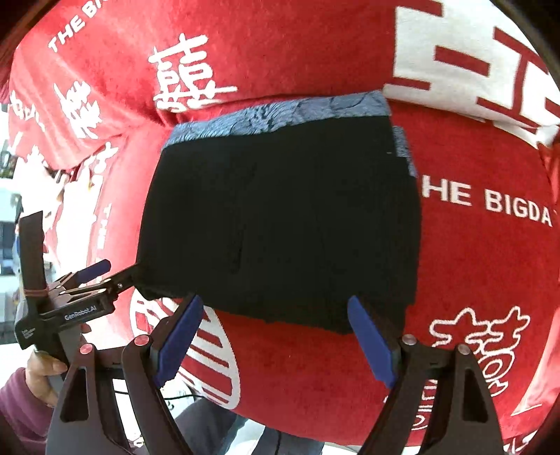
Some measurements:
When the point at <159, 83> and the point at <259, 225> are compared by distance to the camera, the closer is the point at <259, 225>.
Looking through the camera, the point at <290, 275> is about 15.5 centimetres away.
The point at <129, 115> has a depth from the camera of 29.4 centimetres.
